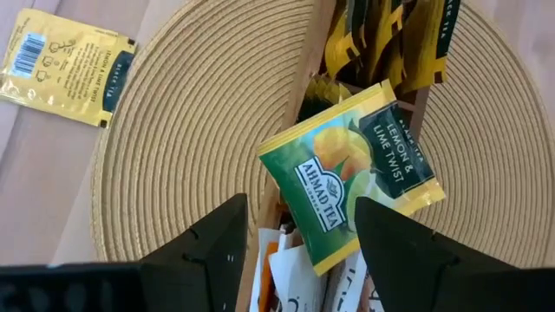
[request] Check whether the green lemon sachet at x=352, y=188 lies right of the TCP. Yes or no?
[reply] yes
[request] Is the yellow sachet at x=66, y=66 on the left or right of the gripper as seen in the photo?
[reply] left
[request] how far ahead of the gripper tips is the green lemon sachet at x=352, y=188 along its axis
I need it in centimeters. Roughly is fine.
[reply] 2
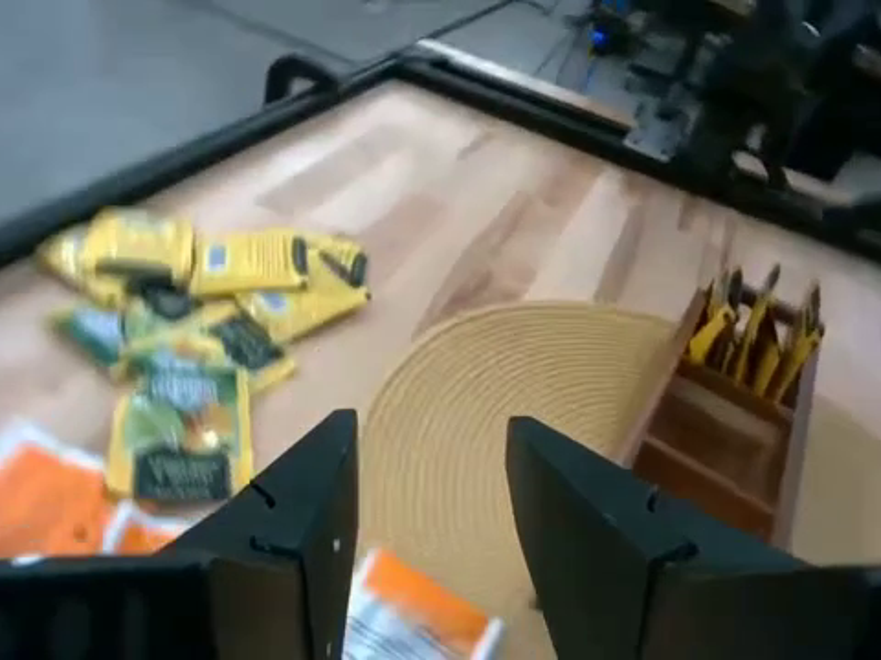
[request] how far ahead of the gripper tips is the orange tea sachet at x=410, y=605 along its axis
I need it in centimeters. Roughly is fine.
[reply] 10
